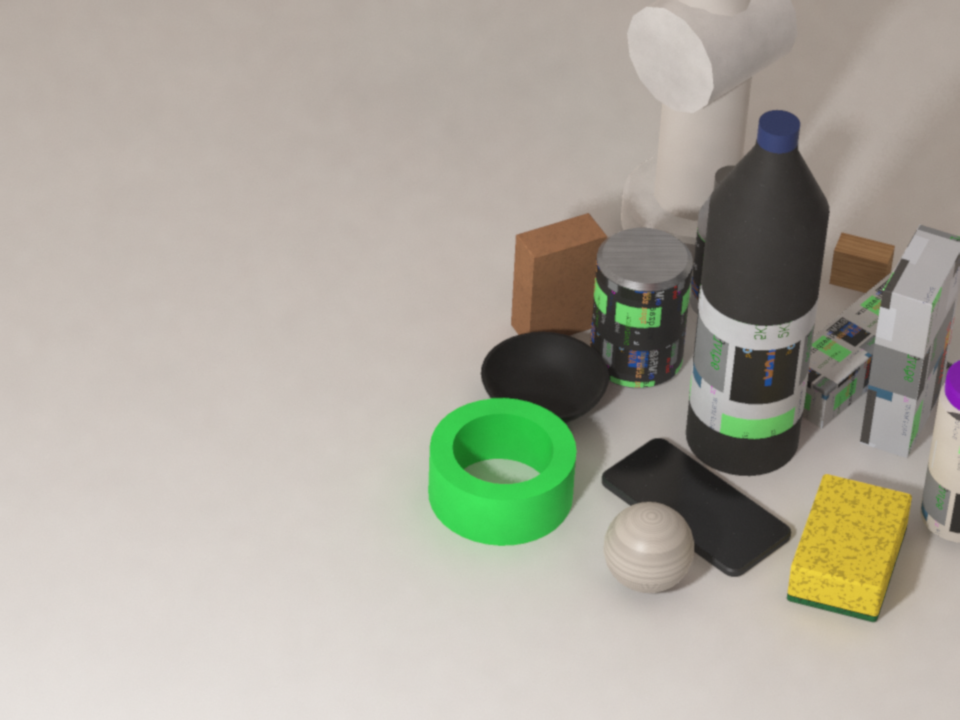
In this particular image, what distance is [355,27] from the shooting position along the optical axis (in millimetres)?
3072

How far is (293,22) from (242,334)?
41.1cm

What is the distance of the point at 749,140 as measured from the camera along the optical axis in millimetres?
2975

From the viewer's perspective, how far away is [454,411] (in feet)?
8.679

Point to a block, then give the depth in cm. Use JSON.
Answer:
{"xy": [860, 262], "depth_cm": 281.6}

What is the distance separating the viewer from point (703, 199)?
2826mm

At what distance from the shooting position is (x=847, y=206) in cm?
291.5

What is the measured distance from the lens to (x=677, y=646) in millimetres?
2541

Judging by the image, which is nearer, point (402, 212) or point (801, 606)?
point (801, 606)

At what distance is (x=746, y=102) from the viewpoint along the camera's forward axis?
2.782 m

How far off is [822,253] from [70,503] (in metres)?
0.593

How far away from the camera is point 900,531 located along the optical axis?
8.483 feet

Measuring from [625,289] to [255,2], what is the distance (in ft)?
1.925

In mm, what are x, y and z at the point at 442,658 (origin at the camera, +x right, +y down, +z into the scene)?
(-27, 216, 2524)

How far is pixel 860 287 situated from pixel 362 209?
1.362ft

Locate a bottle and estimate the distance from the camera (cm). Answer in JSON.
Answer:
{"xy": [757, 306], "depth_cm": 255.6}

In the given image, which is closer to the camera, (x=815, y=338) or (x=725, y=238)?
(x=725, y=238)

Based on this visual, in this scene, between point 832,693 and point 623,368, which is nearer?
point 832,693

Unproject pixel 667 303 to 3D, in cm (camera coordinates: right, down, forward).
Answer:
(14.4, -4.3, 268.2)
